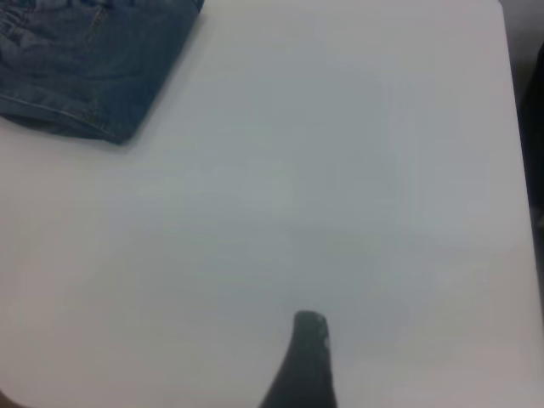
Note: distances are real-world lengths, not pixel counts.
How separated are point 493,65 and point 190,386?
1.533ft

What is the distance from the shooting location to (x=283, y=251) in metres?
0.45

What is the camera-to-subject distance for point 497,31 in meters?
0.61

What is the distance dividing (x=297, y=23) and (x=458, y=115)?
0.720 feet

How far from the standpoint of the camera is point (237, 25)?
621mm

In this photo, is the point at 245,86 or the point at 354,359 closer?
the point at 354,359

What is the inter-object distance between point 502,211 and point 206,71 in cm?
33.7

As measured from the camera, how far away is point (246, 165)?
505 mm

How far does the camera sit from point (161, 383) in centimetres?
39.1

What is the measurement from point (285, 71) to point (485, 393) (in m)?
0.37

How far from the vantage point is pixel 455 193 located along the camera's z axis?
48.6 cm

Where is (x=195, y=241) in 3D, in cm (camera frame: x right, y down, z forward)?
(-6.4, 3.0, 45.8)

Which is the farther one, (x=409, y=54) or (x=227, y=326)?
(x=409, y=54)

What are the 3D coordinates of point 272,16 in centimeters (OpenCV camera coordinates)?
(0.6, -23.2, 62.9)

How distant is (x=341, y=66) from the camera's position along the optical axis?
58.0 centimetres

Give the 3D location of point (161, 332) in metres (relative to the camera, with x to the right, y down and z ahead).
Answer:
(-0.085, 0.099, 0.413)

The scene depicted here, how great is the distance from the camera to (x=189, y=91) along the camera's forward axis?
56.0 cm

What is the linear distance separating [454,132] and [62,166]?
39.0 cm

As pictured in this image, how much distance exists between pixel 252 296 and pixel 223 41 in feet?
1.06

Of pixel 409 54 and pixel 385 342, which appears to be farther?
pixel 409 54

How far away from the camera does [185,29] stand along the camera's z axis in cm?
60.3
